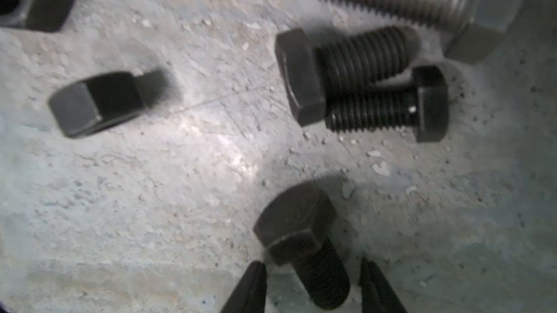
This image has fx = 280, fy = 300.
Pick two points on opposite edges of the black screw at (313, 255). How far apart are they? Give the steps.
True size ≈ 3.7 cm
Edge pixels: (280, 193), (339, 304)
Size in pixels = √((339 - 280)² + (304 - 193)²) = 126 px
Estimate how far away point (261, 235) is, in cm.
7.8
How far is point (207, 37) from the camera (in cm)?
8.7
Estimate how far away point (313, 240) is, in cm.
7.3
